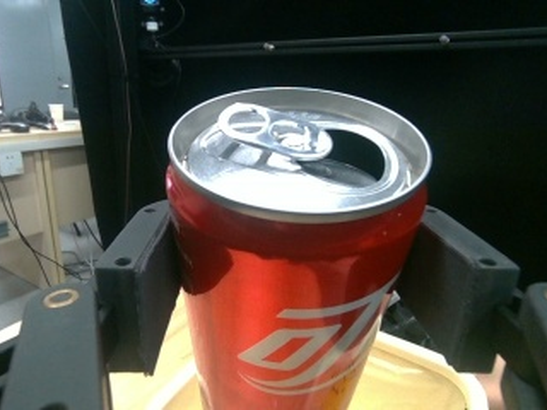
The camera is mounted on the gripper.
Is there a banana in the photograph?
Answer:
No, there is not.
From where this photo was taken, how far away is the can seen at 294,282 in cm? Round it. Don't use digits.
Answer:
Seven centimetres
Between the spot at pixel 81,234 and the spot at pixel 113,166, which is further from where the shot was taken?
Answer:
The spot at pixel 81,234
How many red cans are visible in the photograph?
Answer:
There is one red can visible.
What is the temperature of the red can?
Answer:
The temperature of the red can cannot be determined from the photograph.
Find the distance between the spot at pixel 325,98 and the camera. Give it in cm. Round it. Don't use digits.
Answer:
Twelve centimetres
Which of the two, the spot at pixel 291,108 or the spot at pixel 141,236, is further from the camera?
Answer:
The spot at pixel 291,108
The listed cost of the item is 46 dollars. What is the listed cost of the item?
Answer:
46 dollars
